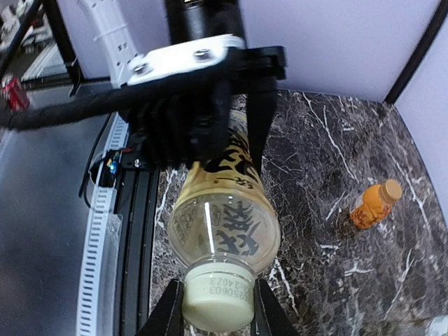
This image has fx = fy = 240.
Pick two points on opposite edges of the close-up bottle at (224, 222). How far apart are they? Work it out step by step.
Actual size: about 5.7 cm
Edge pixels: (168, 233), (275, 213)
Size in pixels = sqrt((275 - 168)^2 + (233 - 213)^2) = 109 px
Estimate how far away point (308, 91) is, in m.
0.668
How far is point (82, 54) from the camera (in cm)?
54.2
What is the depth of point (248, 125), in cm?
14.9
